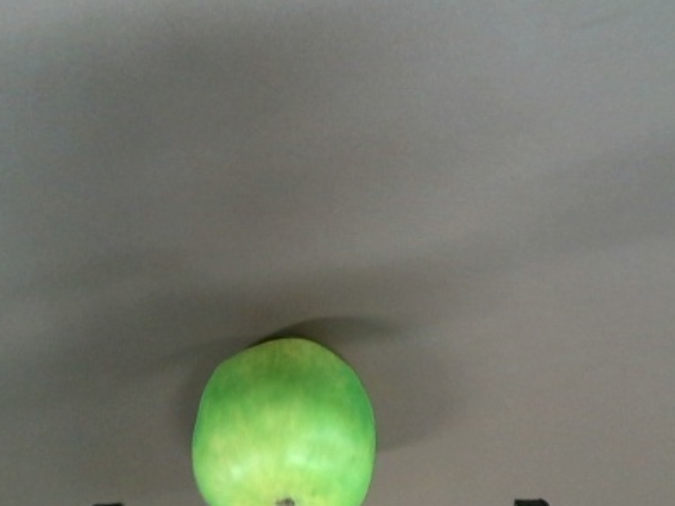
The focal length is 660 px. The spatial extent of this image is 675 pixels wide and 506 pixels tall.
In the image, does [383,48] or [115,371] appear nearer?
[383,48]

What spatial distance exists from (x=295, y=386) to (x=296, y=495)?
4.2 centimetres

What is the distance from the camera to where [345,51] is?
24.9cm

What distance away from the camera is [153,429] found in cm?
32.3

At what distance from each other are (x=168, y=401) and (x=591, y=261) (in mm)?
208

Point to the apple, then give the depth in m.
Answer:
(285,439), 0.251 m

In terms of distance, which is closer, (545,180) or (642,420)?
(545,180)

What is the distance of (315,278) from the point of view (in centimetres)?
28.9

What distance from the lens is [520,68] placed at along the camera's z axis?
9.90 inches

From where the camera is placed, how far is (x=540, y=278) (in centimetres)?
29.0

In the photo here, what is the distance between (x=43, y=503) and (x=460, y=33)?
309 millimetres

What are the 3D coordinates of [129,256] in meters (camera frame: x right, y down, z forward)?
(-0.089, 0.002, 0.283)

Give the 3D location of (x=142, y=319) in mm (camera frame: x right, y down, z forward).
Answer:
(-87, 30, 297)

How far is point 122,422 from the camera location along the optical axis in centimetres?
32.1

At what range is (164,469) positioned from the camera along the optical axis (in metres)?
0.335

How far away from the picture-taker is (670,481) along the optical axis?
0.344m

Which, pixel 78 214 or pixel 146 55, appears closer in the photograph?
pixel 146 55

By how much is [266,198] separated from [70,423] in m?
0.154
